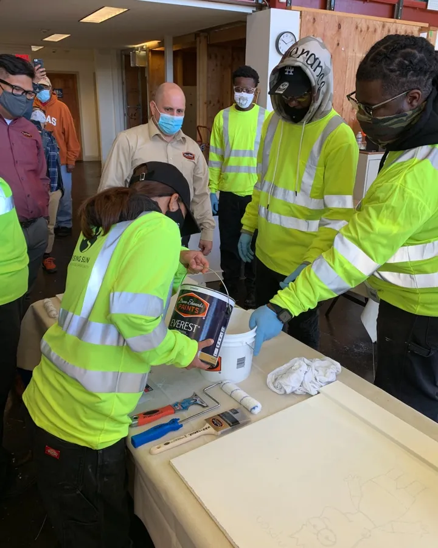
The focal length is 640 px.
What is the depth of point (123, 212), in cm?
164.5
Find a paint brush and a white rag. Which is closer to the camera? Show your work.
Paint brush: pixel (208, 429), depth ≈ 166.6 cm
White rag: pixel (303, 375), depth ≈ 184.1 cm
Compare the depths: 166.6 < 184.1
Closer to the camera: paint brush
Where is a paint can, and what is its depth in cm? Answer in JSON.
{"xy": [202, 318], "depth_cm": 173.5}
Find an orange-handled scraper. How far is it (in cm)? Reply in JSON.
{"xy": [167, 410], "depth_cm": 173.6}
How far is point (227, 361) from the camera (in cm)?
184.8
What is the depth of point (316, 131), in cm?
230.0
